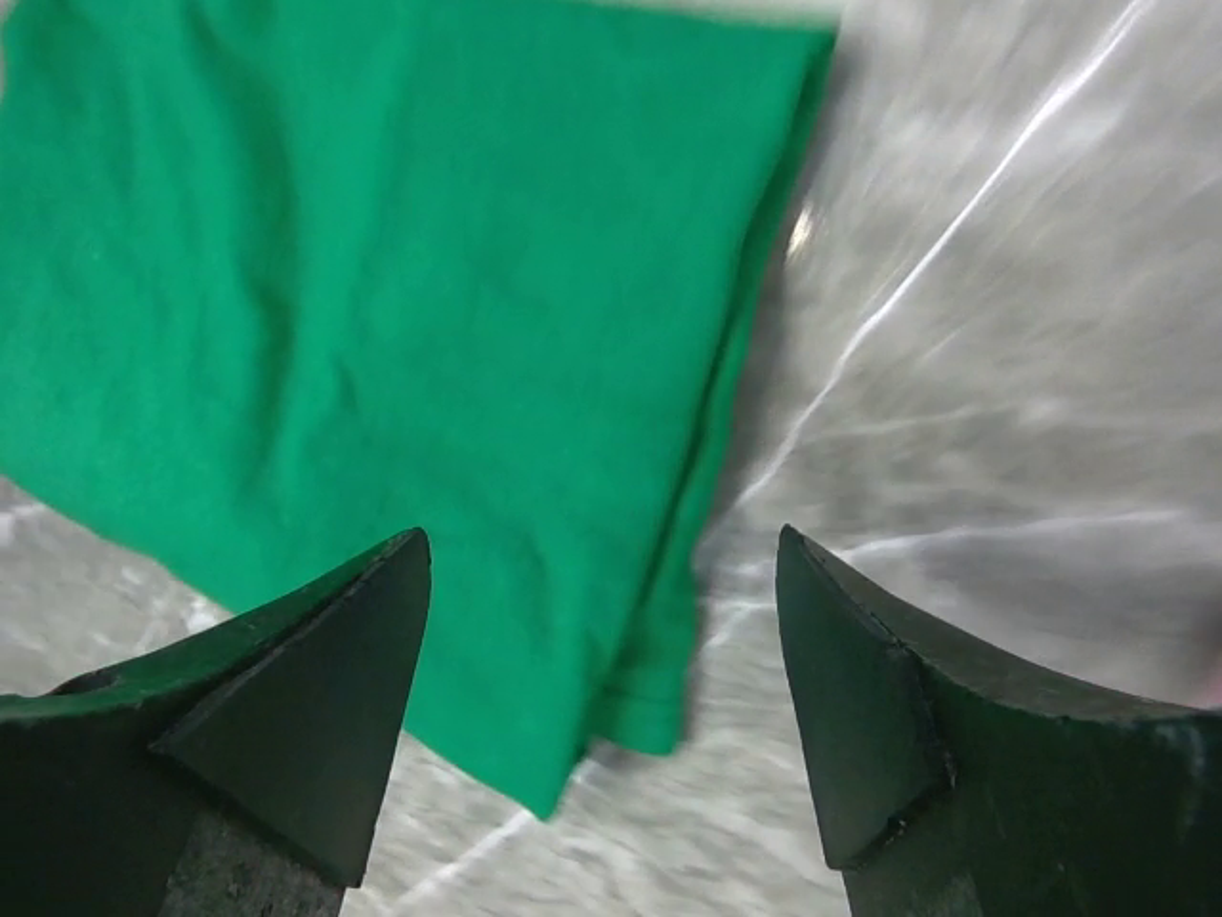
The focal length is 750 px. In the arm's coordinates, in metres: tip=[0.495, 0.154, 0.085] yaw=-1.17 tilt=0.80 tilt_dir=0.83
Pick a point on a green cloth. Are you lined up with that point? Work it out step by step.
Green cloth: at (363, 268)
Going straight down, the gripper lands at: (679, 499)
Offset right in the image ≈ -0.096 m
Offset up in the image ≈ 0.060 m
Image right, in the arm's axes = (cos(yaw), sin(yaw)) = (cos(-1.17), sin(-1.17)) = (0.390, -0.921)
Image up, in the arm's axes = (-sin(yaw), cos(yaw)) = (0.921, 0.390)
Move = offset right · image right + offset up · image up = -0.096 · (0.390, -0.921) + 0.060 · (0.921, 0.390) = (0.018, 0.112) m
Target = tip + move = (0.495, 0.154) + (0.018, 0.112) = (0.513, 0.266) m
Distance to move = √(0.018² + 0.112²) = 0.113 m
Lined up (within 0.02 m)? 0.113 ≥ 0.02, so no
